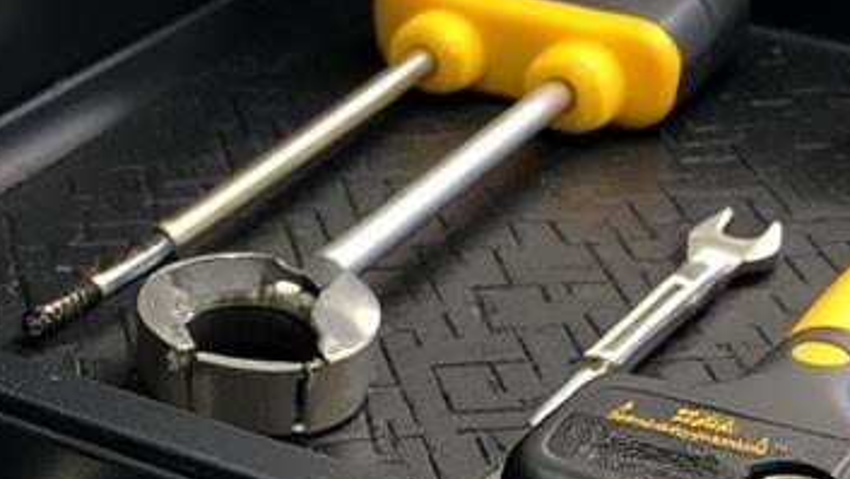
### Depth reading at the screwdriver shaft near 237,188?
roughly 45.7 in

